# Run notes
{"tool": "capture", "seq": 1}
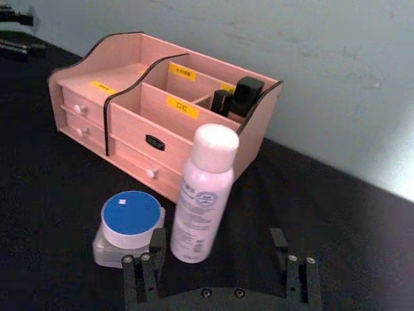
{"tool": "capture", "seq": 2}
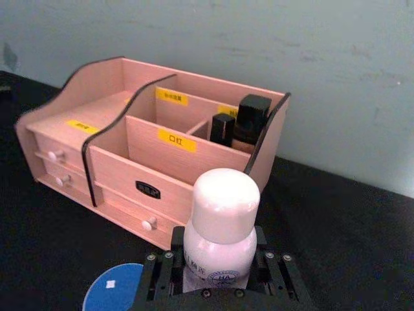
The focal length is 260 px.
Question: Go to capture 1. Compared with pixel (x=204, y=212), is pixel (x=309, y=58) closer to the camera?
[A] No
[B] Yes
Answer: A

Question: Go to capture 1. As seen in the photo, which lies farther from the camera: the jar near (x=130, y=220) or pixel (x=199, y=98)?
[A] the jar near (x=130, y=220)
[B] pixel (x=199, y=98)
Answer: B

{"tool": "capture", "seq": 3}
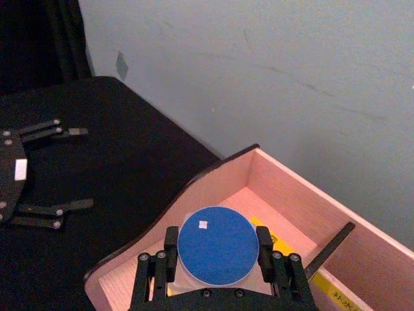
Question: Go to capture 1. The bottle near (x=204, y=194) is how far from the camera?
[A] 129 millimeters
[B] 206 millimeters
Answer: B

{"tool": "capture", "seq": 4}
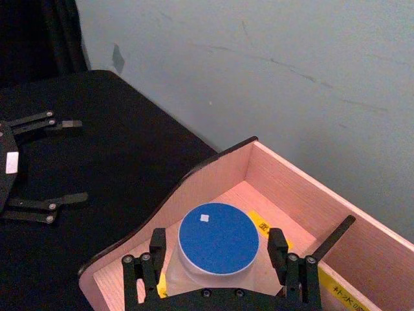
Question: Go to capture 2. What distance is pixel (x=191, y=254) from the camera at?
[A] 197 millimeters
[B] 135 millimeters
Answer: B

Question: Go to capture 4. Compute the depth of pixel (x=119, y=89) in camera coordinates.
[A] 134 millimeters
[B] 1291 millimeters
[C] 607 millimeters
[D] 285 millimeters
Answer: C

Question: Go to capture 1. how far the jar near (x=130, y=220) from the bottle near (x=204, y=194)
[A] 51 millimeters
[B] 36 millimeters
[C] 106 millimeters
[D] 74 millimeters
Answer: D

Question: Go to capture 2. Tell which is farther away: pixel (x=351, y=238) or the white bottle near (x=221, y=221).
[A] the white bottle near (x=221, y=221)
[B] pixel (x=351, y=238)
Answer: B

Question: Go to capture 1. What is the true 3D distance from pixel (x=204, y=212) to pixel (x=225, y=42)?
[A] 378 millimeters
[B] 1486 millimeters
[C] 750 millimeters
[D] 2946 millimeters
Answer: A

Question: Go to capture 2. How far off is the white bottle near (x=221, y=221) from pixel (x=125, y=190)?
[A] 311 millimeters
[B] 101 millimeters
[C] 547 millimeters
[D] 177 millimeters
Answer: D

